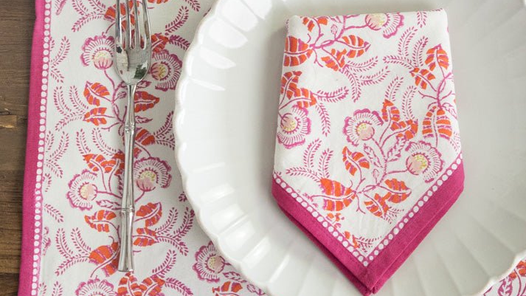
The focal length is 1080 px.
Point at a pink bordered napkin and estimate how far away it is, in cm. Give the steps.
Pixel: (367, 136)
Edge pixels: (365, 295), (369, 14)
Size in pixels = √((369 − 365)² + (295 − 14)²) = 281 px
Physical size ≈ 19.3 cm
Distance = focal length × physical size ÷ size in pixels = 1080 × 19.3 ÷ 281 = 74.2 cm
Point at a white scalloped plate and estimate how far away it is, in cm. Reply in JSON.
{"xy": [487, 119], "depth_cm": 75.4}
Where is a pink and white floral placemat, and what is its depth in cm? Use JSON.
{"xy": [170, 228], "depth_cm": 77.3}
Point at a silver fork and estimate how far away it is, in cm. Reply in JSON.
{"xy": [130, 76], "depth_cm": 77.9}
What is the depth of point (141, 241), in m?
0.77
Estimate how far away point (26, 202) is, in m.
0.78
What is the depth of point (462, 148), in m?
0.76
